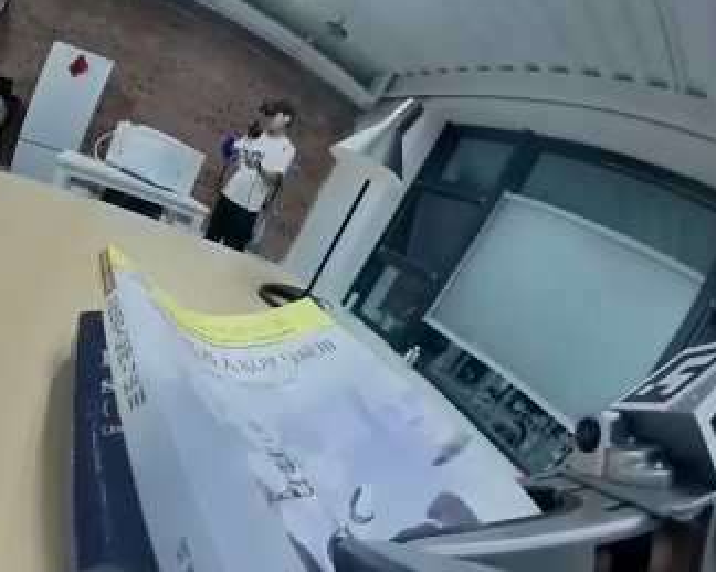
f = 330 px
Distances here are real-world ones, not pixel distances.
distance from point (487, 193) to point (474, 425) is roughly 182cm
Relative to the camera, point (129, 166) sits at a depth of 152cm.
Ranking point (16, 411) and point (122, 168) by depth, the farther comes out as point (122, 168).
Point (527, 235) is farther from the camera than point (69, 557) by 247cm.
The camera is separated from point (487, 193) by 280cm.
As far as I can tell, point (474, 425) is 226cm from the camera.
